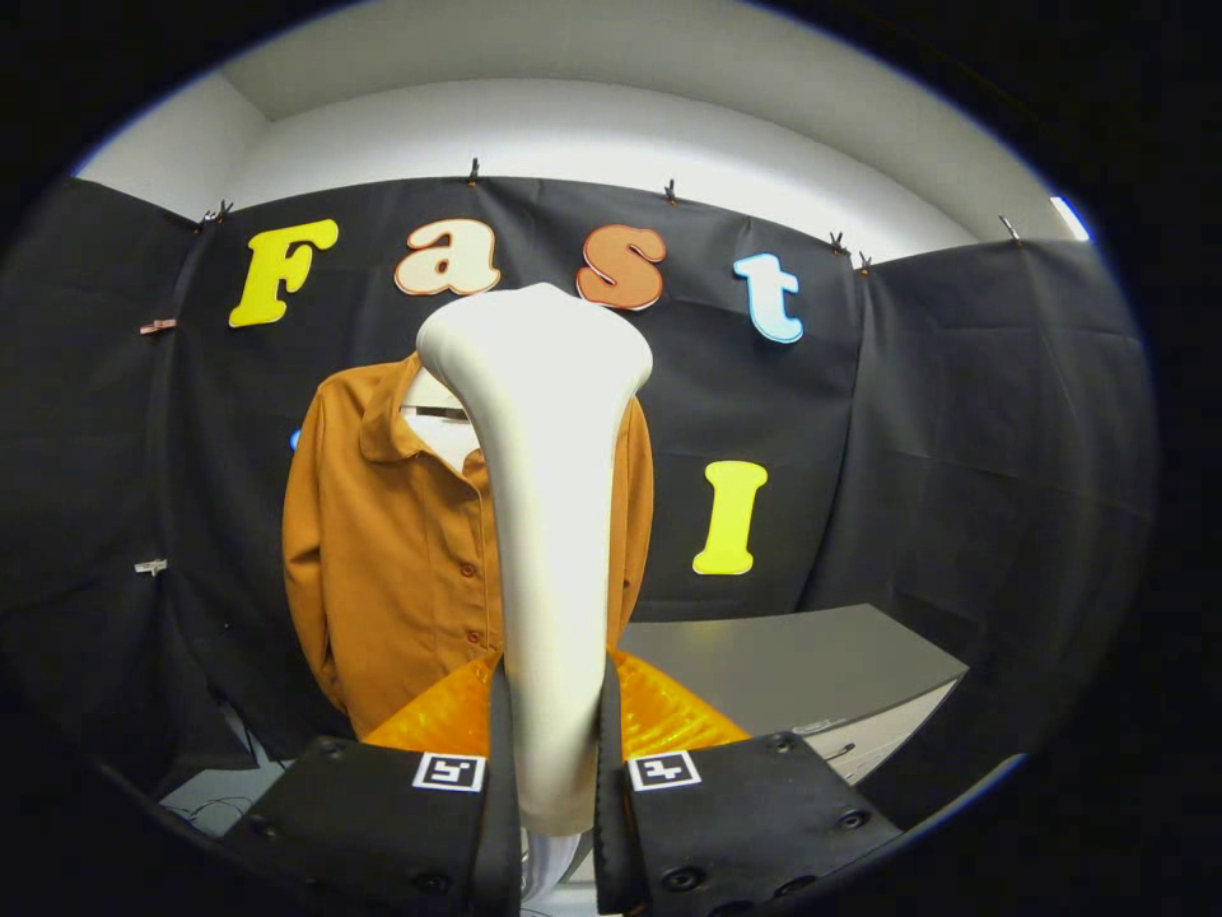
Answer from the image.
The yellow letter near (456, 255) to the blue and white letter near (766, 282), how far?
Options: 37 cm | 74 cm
74 cm
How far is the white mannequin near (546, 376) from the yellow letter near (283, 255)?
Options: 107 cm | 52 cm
107 cm
